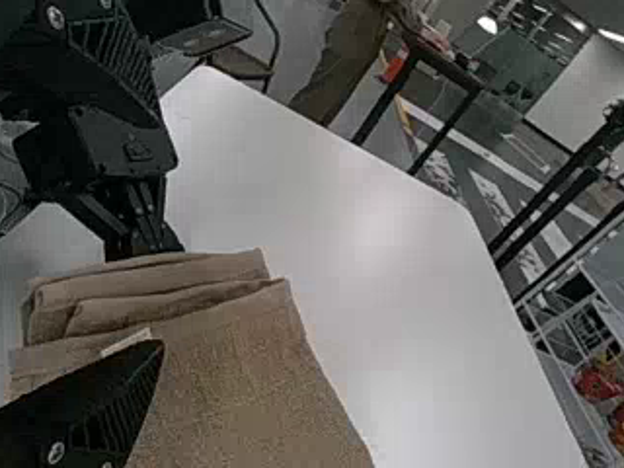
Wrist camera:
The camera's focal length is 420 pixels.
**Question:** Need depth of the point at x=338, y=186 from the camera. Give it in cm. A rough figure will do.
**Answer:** 65cm.

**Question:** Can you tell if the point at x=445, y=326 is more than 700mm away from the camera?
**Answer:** Nope.

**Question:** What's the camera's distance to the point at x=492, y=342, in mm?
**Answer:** 541mm.

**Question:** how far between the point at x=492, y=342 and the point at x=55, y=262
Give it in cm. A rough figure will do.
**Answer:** 50cm.

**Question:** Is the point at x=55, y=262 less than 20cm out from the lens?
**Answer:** Nope.

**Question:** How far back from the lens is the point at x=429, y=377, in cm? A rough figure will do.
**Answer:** 44cm.

